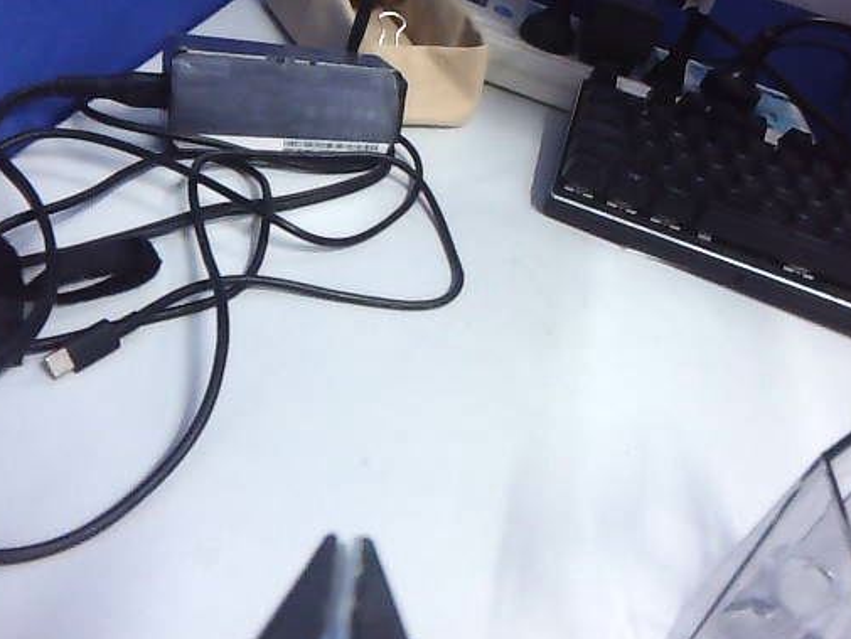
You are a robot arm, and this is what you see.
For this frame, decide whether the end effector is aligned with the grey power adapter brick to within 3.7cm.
No
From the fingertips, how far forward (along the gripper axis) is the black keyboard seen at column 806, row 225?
30.0cm
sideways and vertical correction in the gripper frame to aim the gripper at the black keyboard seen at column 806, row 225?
Right by 21.1cm, down by 11.0cm
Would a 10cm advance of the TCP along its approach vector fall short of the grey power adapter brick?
Yes
